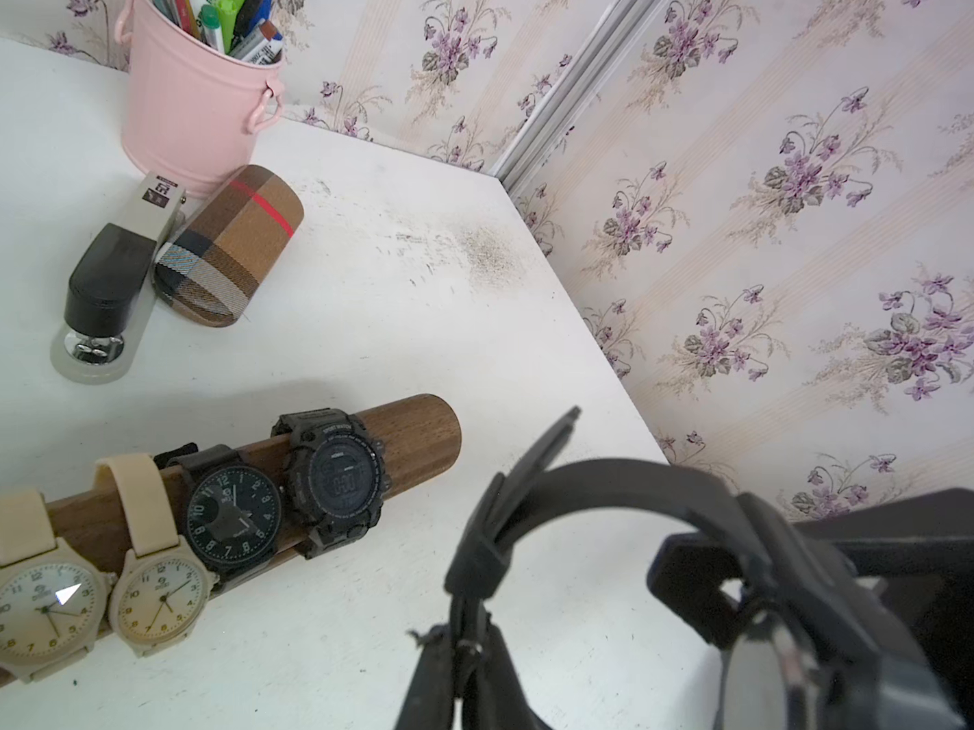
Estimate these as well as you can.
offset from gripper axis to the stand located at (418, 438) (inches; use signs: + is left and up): [+1.1, -2.6]
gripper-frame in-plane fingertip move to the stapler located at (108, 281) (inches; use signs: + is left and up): [+7.4, +1.0]
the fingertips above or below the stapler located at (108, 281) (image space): below
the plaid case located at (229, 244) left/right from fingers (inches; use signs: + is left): +6.6
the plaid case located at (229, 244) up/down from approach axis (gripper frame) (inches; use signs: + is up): +1.0
